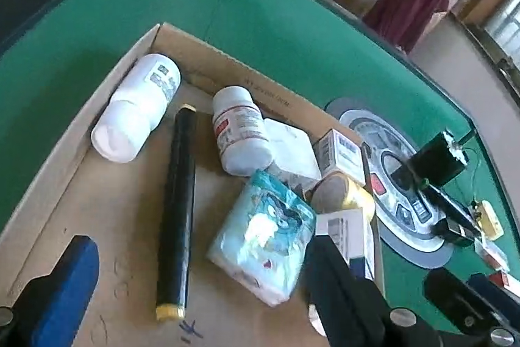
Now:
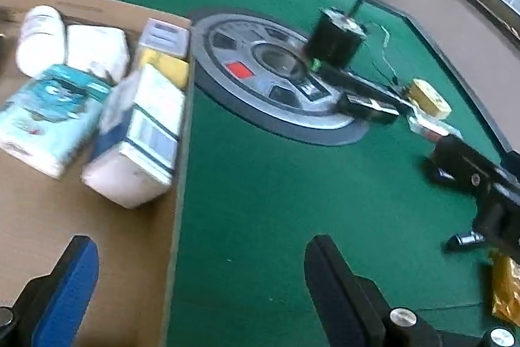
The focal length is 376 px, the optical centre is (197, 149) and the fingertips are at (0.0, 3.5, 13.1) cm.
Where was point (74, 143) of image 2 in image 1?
[296, 278]
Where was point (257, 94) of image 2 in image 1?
[389, 213]
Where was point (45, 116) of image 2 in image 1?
[274, 246]
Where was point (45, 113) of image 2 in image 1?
[274, 243]
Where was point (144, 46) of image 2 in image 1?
[339, 169]
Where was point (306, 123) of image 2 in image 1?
[419, 246]
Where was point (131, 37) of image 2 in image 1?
[313, 143]
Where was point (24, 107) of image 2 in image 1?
[255, 233]
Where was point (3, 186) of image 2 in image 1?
[222, 312]
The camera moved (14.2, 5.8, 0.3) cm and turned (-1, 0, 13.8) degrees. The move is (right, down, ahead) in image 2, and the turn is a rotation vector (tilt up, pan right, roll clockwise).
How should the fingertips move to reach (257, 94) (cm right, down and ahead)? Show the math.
Same point in image 1: (389, 213)
Lens distortion: too large to triangulate
Depth ≈ 32.1 cm
Right of the camera = (x - centre x) × depth / focal length = (257 - 197) × 32.1 / 376 = 5.1 cm
Down from the camera = (y - centre y) × depth / focal length = (94 - 149) × 32.1 / 376 = -4.7 cm
Offset = (right, down, depth) - fingertips = (5.1, -4.7, 32.1) - (0.0, 3.5, 13.1) = (5.1, -8.2, 19.0) cm
Would the fingertips close on that exact spot? no
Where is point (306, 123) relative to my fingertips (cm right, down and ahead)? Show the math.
Same point in image 1: (419, 246)
Lens distortion: too large to triangulate
Depth ≈ 31.3 cm
Right of the camera ≈ 9.4 cm
Down from the camera ≈ -2.2 cm
Offset = (right, down, depth) - fingertips = (9.4, -2.2, 31.3) - (0.0, 3.5, 13.1) = (9.4, -5.7, 18.2) cm
Would the fingertips close on that exact spot? no
